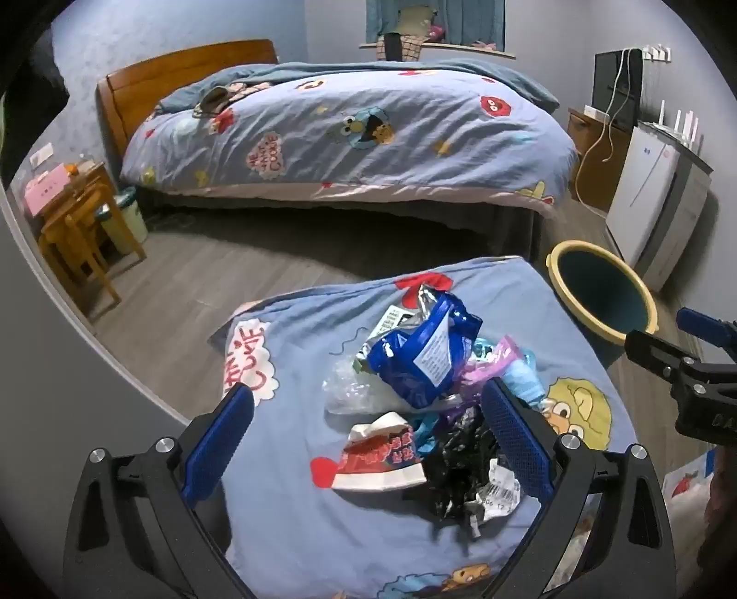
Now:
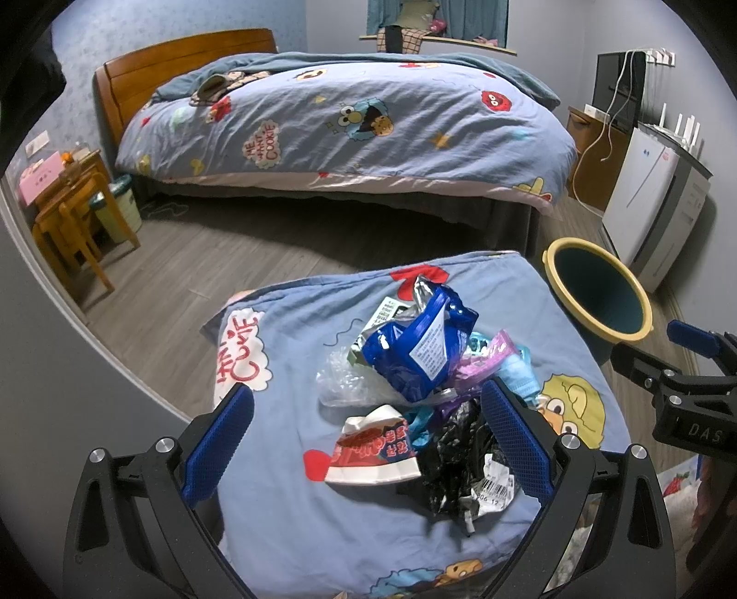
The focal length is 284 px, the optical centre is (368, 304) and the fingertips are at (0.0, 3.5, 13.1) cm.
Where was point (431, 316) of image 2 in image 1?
[435, 323]
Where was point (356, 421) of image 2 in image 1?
[362, 428]
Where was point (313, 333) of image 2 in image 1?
[319, 342]
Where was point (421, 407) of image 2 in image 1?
[427, 413]
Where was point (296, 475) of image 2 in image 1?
[303, 481]
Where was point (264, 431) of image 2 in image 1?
[272, 437]
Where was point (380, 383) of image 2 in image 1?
[385, 390]
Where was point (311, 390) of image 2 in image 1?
[318, 398]
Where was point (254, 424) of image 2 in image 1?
[258, 428]
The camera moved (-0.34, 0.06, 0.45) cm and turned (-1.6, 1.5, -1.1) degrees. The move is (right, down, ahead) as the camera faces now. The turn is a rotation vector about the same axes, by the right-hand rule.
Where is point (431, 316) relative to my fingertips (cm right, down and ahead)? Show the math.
Match in image 1: (435, 323)
Lens distortion: small
Corrected for the turn = (435, 323) rotated by (1.6, -1.5, 1.1) degrees = (427, 316)
Shift in x = 427 - 431 = -4 px, too small to triangulate
Depth by eye ≈ 28.0 cm
Right of the camera = (x - centre x) · depth / focal length = (431 - 368) · 28.0 / 284 = 6.2 cm
Down from the camera = (y - centre y) · depth / focal length = (316 - 304) · 28.0 / 284 = 1.2 cm
From the fingertips = (right, down, depth) - fingertips = (6.2, 1.2, 28.0) - (0.0, 3.5, 13.1) = (6.2, -2.3, 14.9) cm
Would the fingertips close on that exact spot? no
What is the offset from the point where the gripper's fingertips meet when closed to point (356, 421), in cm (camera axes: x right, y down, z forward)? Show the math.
Match in image 1: (362, 428)
Lens distortion: small
Corrected for the turn = (362, 428) rotated by (1.6, -1.5, 1.1) degrees = (352, 419)
Shift in x = 352 - 356 = -4 px, too small to triangulate
Depth by eye ≈ 25.0 cm
Right of the camera ≈ -1.1 cm
Down from the camera ≈ 10.9 cm
From the fingertips = (right, down, depth) - fingertips = (-1.1, 10.9, 25.0) - (0.0, 3.5, 13.1) = (-1.1, 7.4, 11.9) cm
Would the fingertips close on that exact spot? no
